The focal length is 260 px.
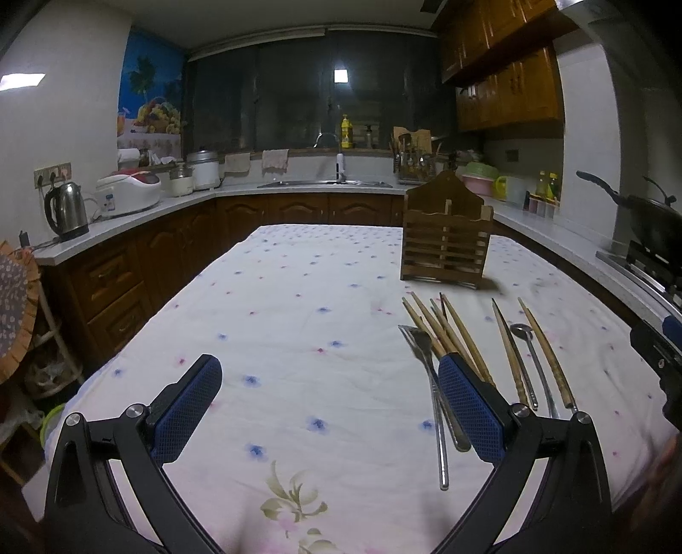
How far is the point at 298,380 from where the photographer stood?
9.00 inches

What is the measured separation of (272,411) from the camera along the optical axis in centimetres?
19.5

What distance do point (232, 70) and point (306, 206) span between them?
1755mm

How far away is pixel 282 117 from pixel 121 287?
72.52 inches

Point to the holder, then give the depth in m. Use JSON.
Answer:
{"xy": [446, 239], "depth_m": 0.372}

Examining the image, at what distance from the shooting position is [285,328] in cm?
30.0

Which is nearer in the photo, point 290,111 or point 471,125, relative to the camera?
point 471,125

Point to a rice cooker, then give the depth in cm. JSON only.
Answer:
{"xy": [128, 192], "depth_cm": 84.0}

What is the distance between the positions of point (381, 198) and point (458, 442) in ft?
4.373

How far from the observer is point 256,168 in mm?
1796

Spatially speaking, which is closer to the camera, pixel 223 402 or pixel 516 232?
pixel 223 402

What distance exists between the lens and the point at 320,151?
1.741 meters

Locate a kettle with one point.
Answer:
[66,211]

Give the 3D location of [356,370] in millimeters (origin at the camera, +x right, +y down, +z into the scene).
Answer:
(25, 82, 241)

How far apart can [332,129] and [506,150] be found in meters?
1.365

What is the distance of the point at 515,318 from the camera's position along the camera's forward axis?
11.67 inches

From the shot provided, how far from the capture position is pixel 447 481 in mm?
129

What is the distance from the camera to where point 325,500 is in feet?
0.417

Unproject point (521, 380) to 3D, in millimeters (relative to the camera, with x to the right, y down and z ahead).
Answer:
(193, 98, 201)

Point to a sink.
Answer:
(324,183)

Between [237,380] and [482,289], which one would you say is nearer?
[237,380]

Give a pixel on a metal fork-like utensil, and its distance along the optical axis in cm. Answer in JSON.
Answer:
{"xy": [422, 341], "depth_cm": 27.4}
